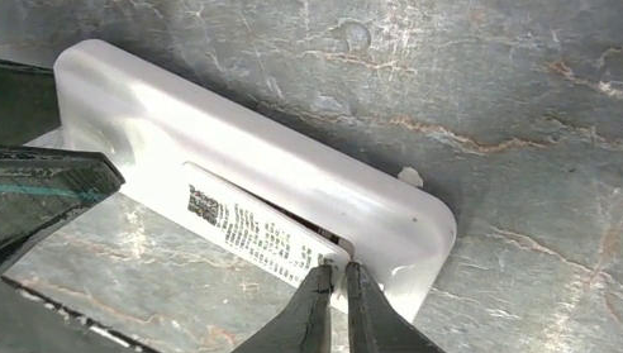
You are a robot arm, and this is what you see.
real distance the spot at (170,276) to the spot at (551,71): 0.176 metres
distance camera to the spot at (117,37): 0.179 metres
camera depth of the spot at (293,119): 0.161 metres
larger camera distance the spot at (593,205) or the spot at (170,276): The spot at (170,276)
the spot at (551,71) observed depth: 0.120 metres
